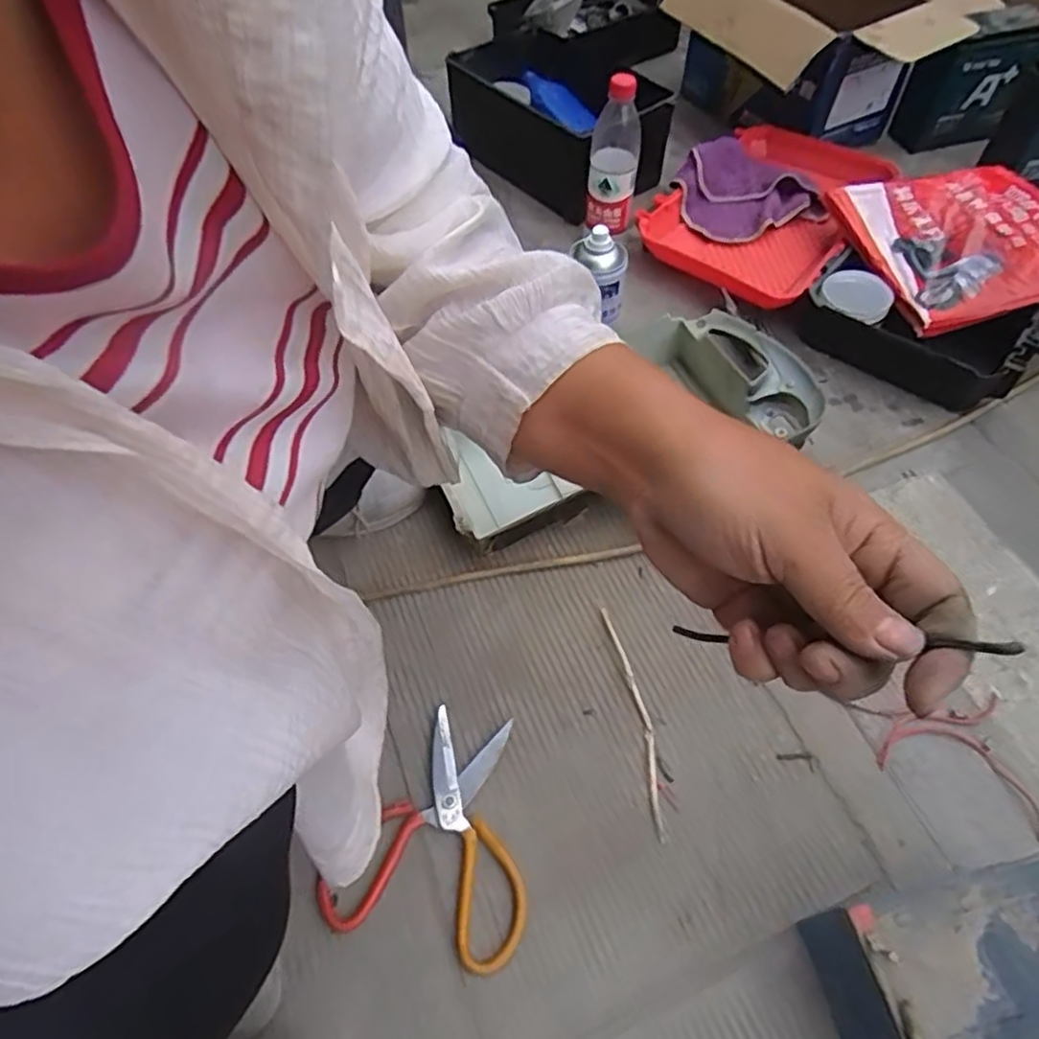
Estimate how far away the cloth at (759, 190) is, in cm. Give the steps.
Edges: (671, 184), (813, 184)
True size ≈ 20.7 cm
Size in the image = 813 − 671 = 142 px
Focal length ≈ 700 px
Distance = focal length × true size ÷ size in the image = 700 × 20.7 ÷ 142 = 102.0 cm
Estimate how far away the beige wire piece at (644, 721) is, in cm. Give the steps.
Edges: (605, 608), (664, 841)
True size ≈ 21.4 cm
Size in the image = √((664 − 605)² + (841 − 608)²) = 240 px
Distance = focal length × true size ÷ size in the image = 700 × 21.4 ÷ 240 = 62.4 cm
